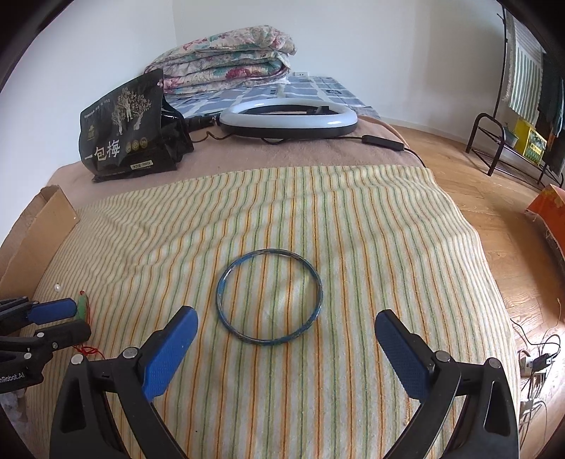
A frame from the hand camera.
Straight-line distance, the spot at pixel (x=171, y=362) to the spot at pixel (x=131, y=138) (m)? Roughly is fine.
around 0.32 meters
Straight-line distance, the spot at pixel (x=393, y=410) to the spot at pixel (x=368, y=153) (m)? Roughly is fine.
around 0.29 meters
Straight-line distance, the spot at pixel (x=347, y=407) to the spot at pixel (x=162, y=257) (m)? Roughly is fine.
around 0.17 meters
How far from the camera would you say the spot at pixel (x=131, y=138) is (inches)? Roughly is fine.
around 9 inches
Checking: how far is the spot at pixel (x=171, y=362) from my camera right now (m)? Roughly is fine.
around 0.07 meters
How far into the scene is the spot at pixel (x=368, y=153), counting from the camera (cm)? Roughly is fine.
around 27 centimeters
